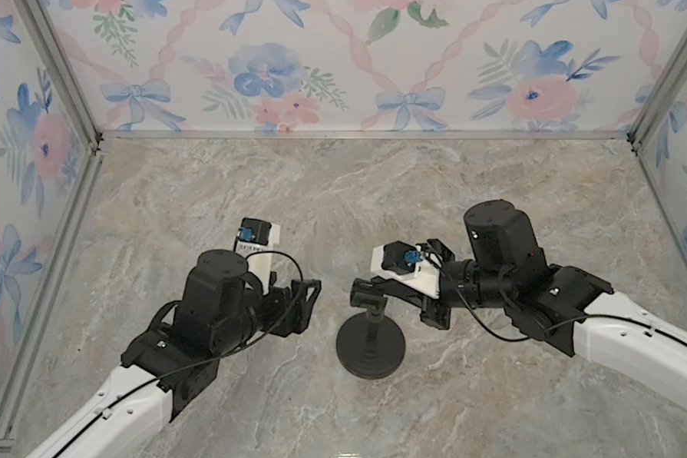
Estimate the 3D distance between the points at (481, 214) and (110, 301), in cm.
66.7
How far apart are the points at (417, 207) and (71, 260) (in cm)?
65.9
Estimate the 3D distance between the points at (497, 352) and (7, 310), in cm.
81.2
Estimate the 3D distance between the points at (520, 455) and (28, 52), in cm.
106.3
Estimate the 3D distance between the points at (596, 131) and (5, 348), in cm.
123.4
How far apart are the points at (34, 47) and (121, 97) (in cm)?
19.3
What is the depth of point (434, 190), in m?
1.14
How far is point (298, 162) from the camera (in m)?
1.19
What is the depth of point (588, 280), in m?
0.59
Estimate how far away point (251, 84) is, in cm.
116.6
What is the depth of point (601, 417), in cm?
86.8
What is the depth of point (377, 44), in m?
1.10
